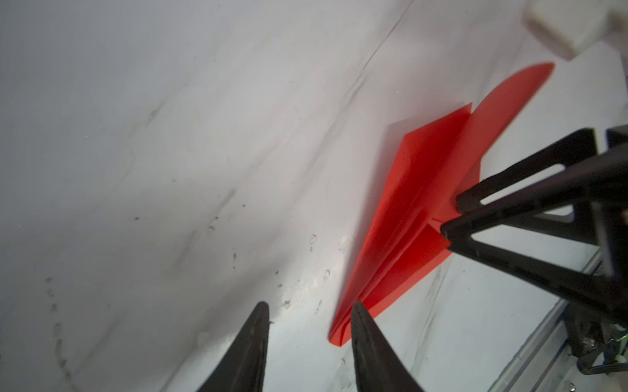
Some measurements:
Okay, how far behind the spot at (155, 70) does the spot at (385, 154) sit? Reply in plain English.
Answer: Roughly 54 mm farther from the camera.
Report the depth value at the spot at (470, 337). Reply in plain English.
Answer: 191 mm, roughly.
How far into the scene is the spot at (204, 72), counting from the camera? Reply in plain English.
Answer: I'd estimate 117 mm.
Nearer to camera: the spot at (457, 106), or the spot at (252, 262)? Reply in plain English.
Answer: Going with the spot at (252, 262).
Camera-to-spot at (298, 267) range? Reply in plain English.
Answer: 133 mm or so.
